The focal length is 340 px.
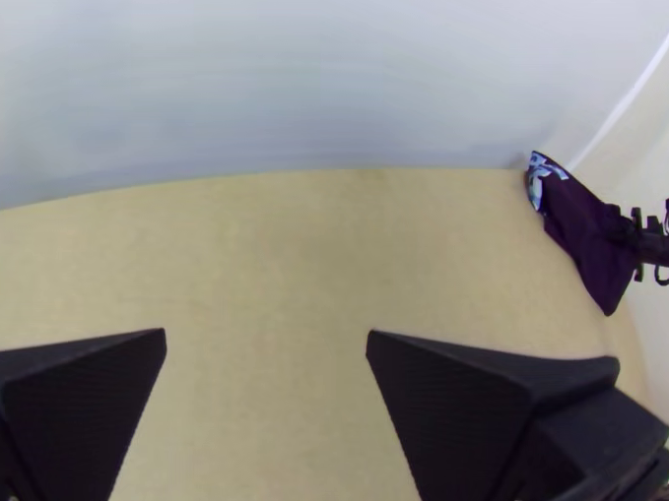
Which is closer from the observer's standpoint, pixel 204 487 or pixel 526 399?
pixel 526 399

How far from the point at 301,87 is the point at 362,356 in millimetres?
326

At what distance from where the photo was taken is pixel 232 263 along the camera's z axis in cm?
33.1

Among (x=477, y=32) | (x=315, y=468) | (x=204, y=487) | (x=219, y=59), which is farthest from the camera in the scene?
(x=477, y=32)

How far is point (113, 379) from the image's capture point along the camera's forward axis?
0.208ft

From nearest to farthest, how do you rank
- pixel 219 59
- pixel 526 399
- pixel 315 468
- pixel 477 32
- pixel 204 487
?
pixel 526 399 < pixel 204 487 < pixel 315 468 < pixel 219 59 < pixel 477 32

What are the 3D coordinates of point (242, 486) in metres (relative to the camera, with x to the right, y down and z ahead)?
(-0.068, 0.205, 0.234)

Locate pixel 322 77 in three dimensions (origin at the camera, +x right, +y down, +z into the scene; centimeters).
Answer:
(-0.7, -21.9, 39.2)

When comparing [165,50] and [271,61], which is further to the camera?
[271,61]

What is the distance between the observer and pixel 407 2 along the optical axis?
32.3 cm

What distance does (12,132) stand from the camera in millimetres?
251

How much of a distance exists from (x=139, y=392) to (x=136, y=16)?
1.109ft

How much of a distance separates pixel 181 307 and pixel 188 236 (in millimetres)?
79

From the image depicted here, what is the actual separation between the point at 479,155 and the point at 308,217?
0.472 metres

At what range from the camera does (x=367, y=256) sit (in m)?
0.385

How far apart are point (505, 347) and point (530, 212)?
0.917 feet

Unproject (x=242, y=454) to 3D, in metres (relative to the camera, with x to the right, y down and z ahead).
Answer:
(-0.071, 0.177, 0.248)

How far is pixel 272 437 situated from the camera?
26.4cm

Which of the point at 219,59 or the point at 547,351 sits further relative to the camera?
the point at 547,351

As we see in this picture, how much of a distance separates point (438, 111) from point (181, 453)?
0.577 metres

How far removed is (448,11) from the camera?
0.345 metres

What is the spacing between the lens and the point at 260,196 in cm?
38.2

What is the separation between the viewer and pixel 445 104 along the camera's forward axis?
503 millimetres
